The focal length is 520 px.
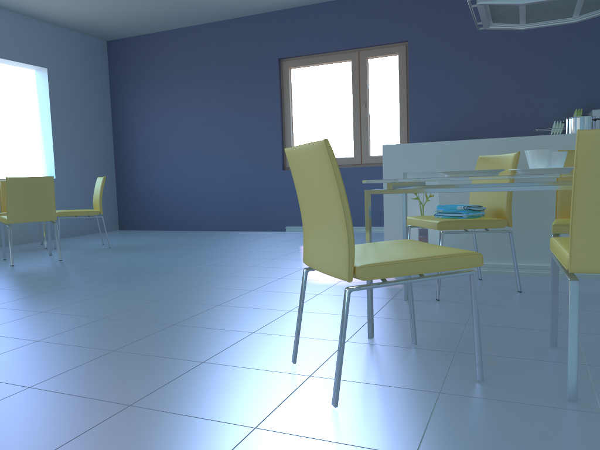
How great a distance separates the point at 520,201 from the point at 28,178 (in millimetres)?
3599

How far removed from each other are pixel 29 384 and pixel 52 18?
5.44 m

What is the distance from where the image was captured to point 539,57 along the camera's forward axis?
484 cm

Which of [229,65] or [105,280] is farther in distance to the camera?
[229,65]

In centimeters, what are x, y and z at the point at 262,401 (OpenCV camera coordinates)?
(-10, 48, 142)

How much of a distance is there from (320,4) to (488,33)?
71.0 inches

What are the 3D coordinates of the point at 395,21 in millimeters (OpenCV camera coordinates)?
(983, -2089, 5331)

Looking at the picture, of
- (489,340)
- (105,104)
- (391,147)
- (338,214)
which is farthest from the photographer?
(105,104)

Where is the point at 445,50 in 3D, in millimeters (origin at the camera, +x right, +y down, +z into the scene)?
(1443, -1734, 5170)

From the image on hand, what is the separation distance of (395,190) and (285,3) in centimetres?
442

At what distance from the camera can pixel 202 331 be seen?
82.8 inches

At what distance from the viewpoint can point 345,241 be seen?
1.35 m

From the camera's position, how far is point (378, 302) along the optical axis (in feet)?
8.17

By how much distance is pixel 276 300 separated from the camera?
2.61m

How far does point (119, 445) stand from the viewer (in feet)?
3.97

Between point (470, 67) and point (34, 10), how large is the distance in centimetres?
460

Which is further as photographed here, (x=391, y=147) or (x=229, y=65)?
(x=229, y=65)

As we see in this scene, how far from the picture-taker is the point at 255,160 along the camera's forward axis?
6.13m

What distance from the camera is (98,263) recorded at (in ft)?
13.3

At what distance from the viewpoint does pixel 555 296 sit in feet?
5.70

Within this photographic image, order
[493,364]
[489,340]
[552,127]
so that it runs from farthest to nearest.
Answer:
1. [552,127]
2. [489,340]
3. [493,364]

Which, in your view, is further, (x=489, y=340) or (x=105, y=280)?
(x=105, y=280)

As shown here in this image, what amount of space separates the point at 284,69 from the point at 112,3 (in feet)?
6.31
